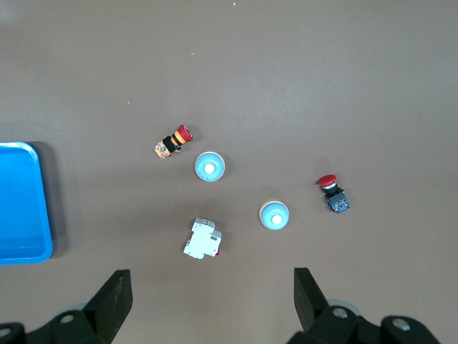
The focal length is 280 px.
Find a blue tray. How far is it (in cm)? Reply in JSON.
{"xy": [26, 243], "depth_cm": 62.2}
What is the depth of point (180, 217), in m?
0.62
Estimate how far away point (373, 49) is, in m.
0.56
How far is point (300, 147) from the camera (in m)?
0.59
